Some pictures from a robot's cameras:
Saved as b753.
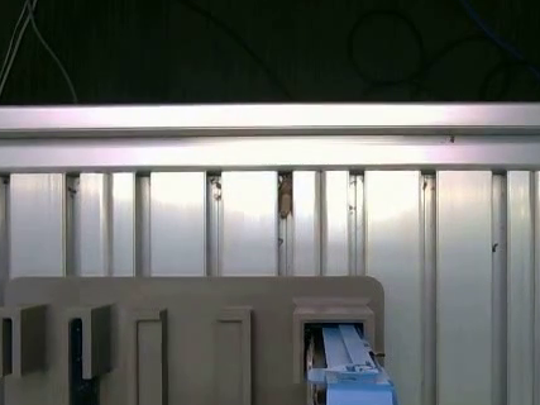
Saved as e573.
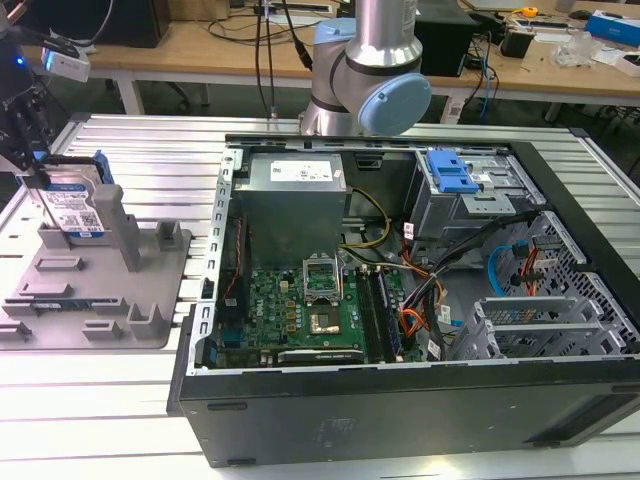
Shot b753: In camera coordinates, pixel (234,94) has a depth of one hundred fifteen centimetres.
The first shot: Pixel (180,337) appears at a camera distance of twenty-seven centimetres.
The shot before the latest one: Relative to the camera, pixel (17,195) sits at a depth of thirty centimetres.
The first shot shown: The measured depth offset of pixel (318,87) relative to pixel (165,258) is eighty-four centimetres.
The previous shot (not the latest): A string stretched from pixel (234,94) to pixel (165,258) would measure ninety centimetres.
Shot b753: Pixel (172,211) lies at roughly twenty-nine centimetres from the camera.
